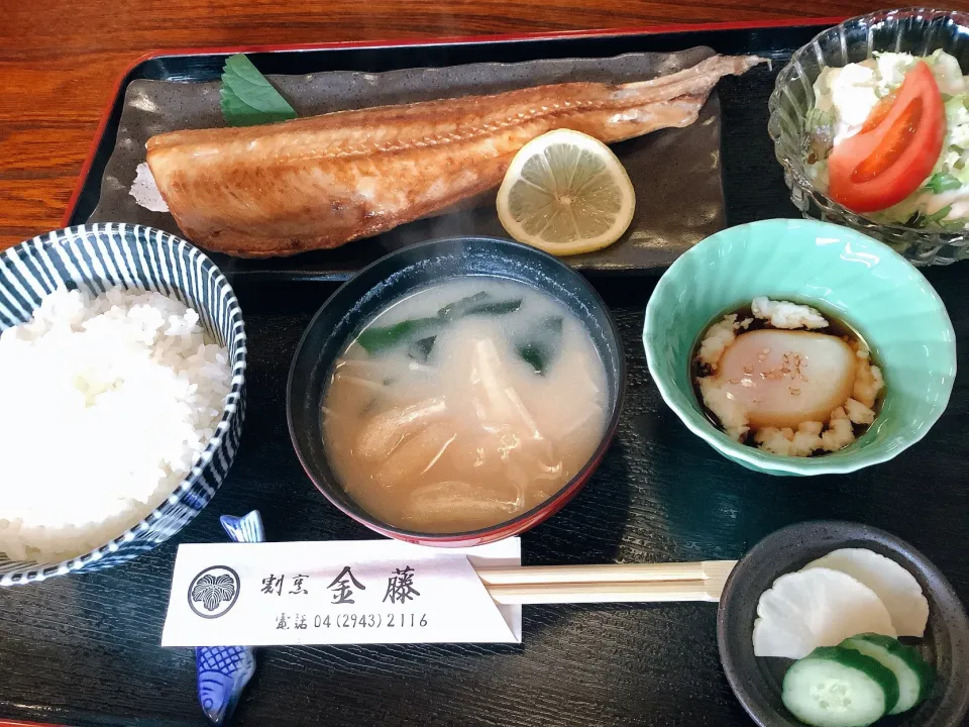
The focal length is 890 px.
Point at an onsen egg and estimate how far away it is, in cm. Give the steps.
Location: (787, 376)
Opposite edges: (717, 375), (854, 376)
Span in pixels = √((854 − 717)² + (376 − 375)²) = 137 px
Real span ≈ 5.1 cm
Distance from the camera = focal length × real span / span in pixels = 890 × 5.1 / 137 = 33.1 cm
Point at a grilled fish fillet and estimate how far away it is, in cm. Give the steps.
Location: (390, 157)
Opposite edges: (168, 202), (758, 61)
Span in pixels = √((758 − 168)² + (202 − 61)²) = 607 px
Real span ≈ 27.1 cm
Distance from the camera = focal length × real span / span in pixels = 890 × 27.1 / 607 = 39.7 cm
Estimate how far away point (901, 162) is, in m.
0.354
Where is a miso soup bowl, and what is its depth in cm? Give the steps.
Location: (405, 283)
Opposite edges: (287, 416), (599, 298)
Span in pixels = √((599 − 287)² + (416 − 298)²) = 334 px
Real span ≈ 12.2 cm
Distance from the camera = focal length × real span / span in pixels = 890 × 12.2 / 334 = 32.5 cm
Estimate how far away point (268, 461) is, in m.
0.353
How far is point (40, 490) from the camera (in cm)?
32.3
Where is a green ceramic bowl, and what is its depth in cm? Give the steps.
Location: (822, 286)
Opposite edges: (658, 289), (955, 365)
Span in pixels = √((955 − 658)² + (365 − 289)²) = 307 px
Real span ≈ 10.9 cm
Distance from the camera = focal length × real span / span in pixels = 890 × 10.9 / 307 = 31.6 cm
